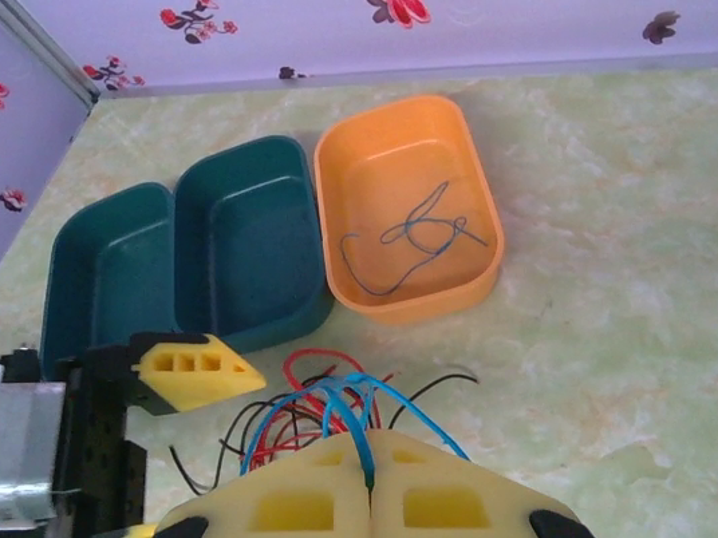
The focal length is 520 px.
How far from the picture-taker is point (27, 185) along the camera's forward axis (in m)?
0.848

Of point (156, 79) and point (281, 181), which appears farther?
point (156, 79)

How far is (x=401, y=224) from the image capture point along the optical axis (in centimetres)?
56.2

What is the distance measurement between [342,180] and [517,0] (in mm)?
284

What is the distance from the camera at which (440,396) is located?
472 millimetres

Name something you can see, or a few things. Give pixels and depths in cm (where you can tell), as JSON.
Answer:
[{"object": "orange tray", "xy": [415, 307], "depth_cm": 45.5}, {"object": "blue cable", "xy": [330, 392]}]

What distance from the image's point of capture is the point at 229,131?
0.729m

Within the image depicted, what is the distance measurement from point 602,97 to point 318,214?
1.118ft

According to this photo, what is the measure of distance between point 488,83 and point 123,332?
528 mm

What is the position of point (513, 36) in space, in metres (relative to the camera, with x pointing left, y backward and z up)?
(-0.187, -0.618, 0.281)

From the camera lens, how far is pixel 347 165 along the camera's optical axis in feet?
1.982

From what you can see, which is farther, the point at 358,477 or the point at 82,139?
the point at 82,139

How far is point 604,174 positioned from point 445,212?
165 mm

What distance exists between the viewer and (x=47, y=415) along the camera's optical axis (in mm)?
190

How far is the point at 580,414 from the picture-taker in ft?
1.412

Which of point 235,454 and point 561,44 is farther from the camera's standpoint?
point 561,44

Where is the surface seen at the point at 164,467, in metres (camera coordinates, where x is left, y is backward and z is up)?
(0.193, -0.519, -0.197)

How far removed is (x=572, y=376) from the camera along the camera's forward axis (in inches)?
17.57
